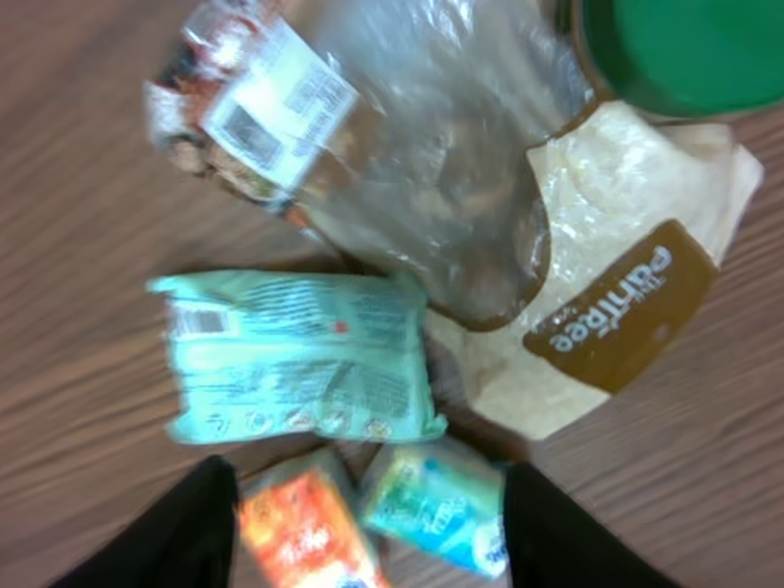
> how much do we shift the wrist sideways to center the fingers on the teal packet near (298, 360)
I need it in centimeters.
3.6 cm left
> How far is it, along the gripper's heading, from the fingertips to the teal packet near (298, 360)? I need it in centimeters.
11.8 cm
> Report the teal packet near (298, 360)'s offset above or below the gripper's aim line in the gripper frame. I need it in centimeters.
4.7 cm down
